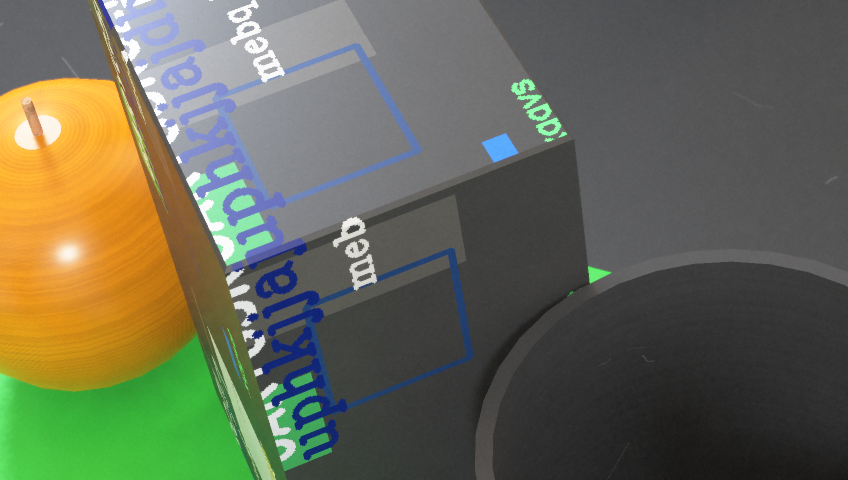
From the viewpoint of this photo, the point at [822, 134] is 156.1 cm away.
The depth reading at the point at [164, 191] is 41.7 cm.
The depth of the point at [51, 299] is 47.8 cm.
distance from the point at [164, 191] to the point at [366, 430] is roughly 6.6 cm
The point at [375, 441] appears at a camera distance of 39.1 cm.
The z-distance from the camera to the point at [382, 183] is 35.4 cm.
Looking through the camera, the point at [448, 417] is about 39.5 cm away.
